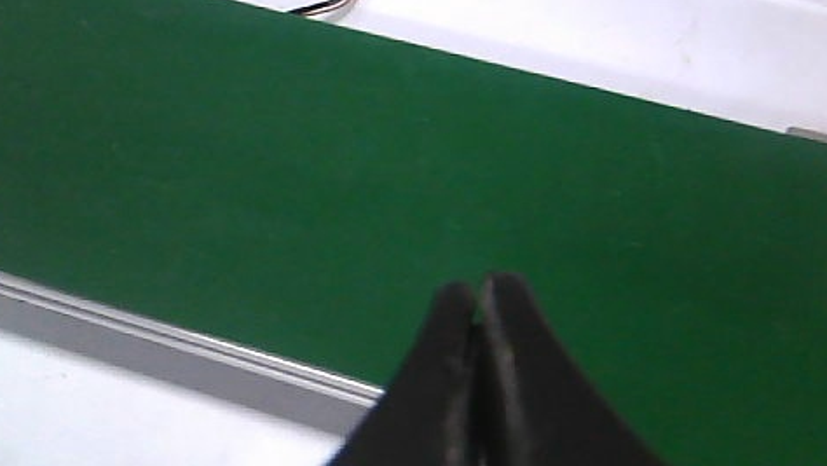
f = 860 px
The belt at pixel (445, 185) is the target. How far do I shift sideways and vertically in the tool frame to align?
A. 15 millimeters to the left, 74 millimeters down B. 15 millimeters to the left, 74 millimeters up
A. 15 millimeters to the left, 74 millimeters down
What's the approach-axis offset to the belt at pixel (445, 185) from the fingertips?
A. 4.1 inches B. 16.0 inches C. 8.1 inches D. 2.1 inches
C. 8.1 inches
